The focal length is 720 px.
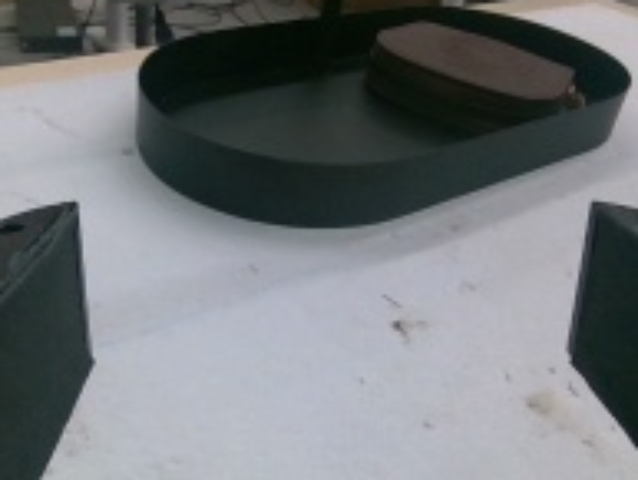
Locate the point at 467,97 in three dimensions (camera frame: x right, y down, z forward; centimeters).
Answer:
(7.7, -7.5, 38.4)

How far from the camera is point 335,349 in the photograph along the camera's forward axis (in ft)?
0.78

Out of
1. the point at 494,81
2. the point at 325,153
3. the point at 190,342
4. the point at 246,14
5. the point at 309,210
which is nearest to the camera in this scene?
the point at 190,342

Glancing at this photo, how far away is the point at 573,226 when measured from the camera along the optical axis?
1.072ft

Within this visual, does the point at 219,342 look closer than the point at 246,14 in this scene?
Yes

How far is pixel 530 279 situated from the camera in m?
0.29

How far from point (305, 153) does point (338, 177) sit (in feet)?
0.23

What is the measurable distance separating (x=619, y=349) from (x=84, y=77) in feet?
1.16

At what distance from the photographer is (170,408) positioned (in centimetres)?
20.5

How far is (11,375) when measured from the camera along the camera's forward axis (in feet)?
0.25

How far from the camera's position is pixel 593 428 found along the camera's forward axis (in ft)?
0.74

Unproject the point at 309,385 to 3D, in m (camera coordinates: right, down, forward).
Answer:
(-0.003, 0.045, 0.222)

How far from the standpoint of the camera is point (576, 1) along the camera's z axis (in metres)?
0.67

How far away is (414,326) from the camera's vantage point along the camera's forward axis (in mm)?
253

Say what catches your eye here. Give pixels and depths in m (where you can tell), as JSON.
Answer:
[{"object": "tray", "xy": [295, 157]}, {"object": "pouch", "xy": [467, 74], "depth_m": 0.389}]

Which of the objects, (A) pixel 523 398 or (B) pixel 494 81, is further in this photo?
(B) pixel 494 81

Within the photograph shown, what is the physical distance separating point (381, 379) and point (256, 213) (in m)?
0.09

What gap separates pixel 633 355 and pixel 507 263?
0.20 m
